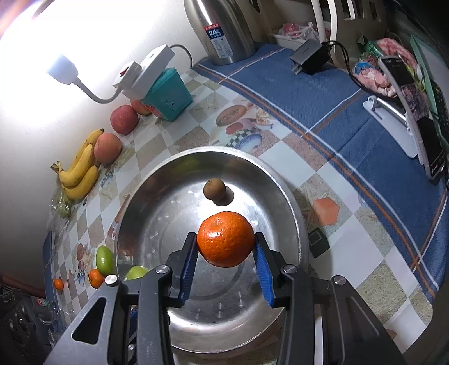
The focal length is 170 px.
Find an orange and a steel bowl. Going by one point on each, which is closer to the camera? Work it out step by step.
Orange: pixel (225, 238), depth ≈ 10.3 cm
Steel bowl: pixel (226, 316), depth ≈ 14.6 cm
Compare the depths: 10.3 < 14.6
Answer: orange
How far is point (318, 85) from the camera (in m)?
0.213
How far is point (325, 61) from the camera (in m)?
0.200
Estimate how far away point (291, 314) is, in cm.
5.0
